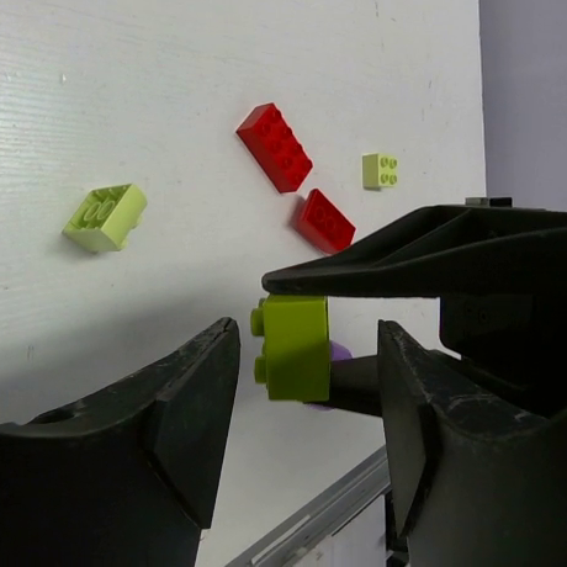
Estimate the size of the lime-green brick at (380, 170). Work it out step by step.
Physical size ≈ 3.3 cm
Edge pixels: (380, 154), (380, 187)
Size in the image = 187 - 154 = 33 px
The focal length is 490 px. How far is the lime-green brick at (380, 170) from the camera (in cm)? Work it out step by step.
Distance from the camera = focal length · physical size / size in the image = 490 · 3.3 / 33 = 49.0 cm
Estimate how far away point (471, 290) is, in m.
0.141
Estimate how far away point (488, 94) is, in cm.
76.5
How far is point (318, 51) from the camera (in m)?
0.432
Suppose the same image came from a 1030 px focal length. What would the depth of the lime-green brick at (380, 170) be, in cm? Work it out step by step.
Distance from the camera = focal length · physical size / size in the image = 1030 · 3.3 / 33 = 103.0 cm
